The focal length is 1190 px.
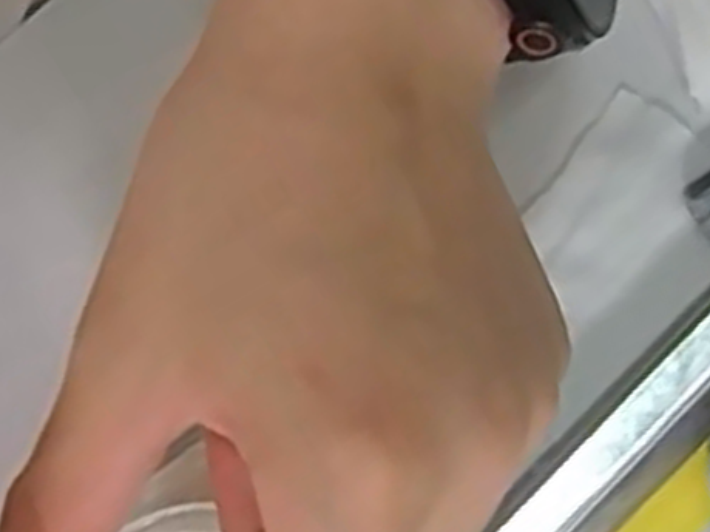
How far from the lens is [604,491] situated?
9.24 inches

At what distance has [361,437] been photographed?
164 millimetres

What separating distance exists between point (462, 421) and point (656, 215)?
10.1 cm

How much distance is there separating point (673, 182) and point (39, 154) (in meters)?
0.139

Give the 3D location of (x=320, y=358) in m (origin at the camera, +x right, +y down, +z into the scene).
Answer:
(-0.004, 0.013, 0.168)

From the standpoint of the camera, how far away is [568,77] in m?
0.264

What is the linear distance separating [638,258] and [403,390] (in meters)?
0.103

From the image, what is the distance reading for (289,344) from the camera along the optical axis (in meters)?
0.169

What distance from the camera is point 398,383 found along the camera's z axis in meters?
0.170

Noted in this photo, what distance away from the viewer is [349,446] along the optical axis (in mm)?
164

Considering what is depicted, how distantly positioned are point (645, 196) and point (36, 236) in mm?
132

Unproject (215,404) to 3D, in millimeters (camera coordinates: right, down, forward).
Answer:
(-20, 20, 182)

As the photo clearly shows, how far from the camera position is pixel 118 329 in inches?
7.45

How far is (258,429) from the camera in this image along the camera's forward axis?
0.564 ft

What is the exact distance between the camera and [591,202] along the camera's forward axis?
0.259 meters

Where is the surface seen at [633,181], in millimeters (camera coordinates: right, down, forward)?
(61, -19, 257)

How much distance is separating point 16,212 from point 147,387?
101 millimetres
